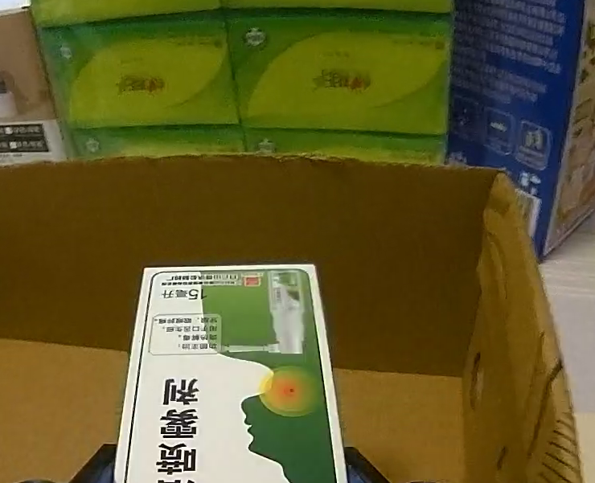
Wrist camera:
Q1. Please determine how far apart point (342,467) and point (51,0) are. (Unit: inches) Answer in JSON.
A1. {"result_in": 13.4}

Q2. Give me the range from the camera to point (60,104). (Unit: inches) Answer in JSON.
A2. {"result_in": 15.4}

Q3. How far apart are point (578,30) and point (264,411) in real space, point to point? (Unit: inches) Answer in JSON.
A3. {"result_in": 11.0}

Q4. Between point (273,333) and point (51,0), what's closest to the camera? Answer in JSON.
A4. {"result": "point (273,333)"}

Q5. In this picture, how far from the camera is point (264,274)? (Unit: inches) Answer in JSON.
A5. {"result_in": 6.7}

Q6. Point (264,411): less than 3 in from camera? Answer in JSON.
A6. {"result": false}

